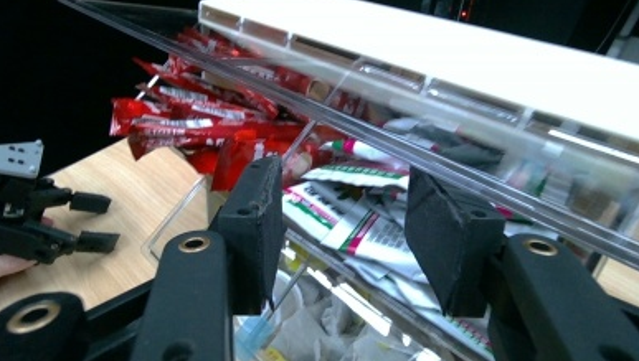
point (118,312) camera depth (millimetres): 64
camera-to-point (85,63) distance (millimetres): 923
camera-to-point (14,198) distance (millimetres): 330
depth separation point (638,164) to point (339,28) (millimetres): 82
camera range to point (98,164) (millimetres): 524
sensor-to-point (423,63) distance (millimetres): 162
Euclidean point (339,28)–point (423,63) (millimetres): 58
